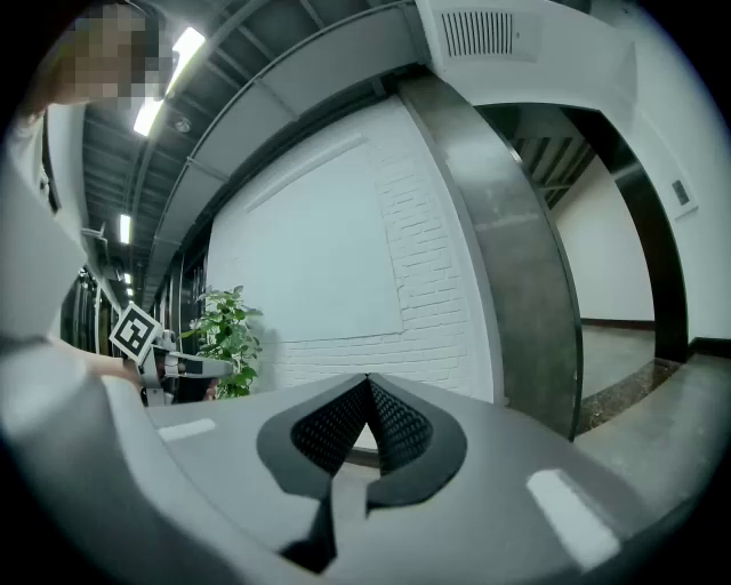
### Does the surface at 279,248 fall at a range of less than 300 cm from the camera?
yes

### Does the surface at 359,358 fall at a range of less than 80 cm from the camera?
no

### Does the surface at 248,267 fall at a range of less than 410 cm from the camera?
yes

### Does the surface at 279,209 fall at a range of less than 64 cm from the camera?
no

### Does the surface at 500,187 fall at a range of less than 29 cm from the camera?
no

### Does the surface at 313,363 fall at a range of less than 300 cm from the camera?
yes

